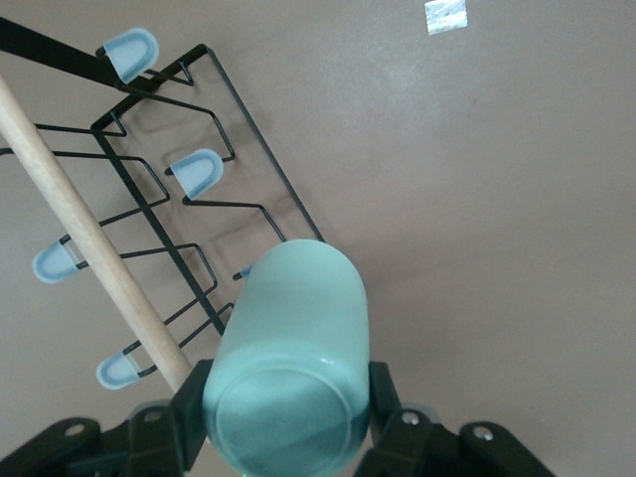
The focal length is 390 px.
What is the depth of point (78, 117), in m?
0.355
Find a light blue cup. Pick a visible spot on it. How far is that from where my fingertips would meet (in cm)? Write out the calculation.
Where the fingertips would meet: at (295, 380), depth ~ 16.4 cm
Light blue cup: at (285, 395), depth ~ 11.8 cm
Forward = object depth - fingertip depth = 11.8 - 16.4 = -4.6 cm
Right of the fingertips ~ 0.0 cm
Down from the fingertips ~ -1.2 cm
Total distance = sqrt(forward**2 + right**2 + down**2) = sqrt((-4.6)**2 + 0.0**2 + (-1.2)**2) = 4.8 cm
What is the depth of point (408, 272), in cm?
34.3
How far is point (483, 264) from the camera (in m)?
0.333
